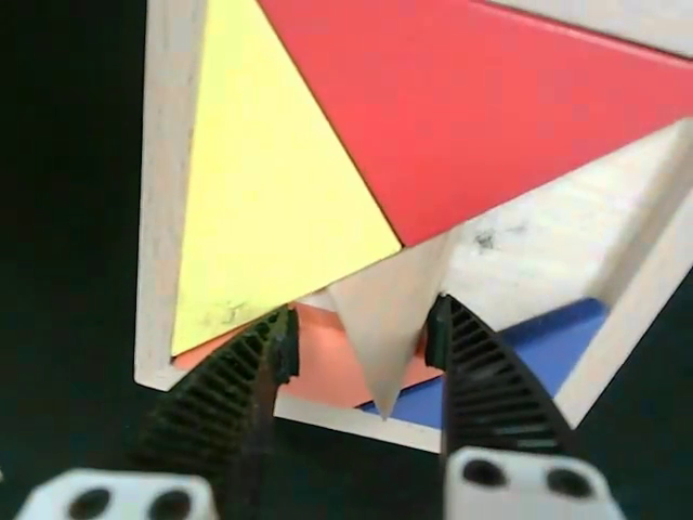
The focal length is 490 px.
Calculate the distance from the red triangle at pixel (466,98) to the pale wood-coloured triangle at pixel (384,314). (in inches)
Roughly 2.1 inches in a straight line.
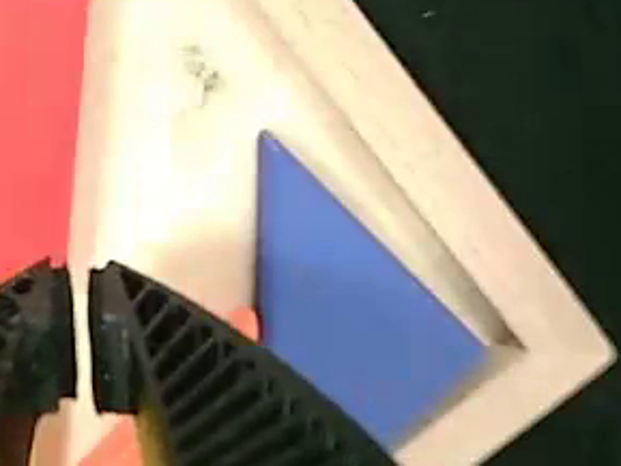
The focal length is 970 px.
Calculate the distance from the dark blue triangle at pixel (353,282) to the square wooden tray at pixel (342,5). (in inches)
Roughly 1.6 inches in a straight line.
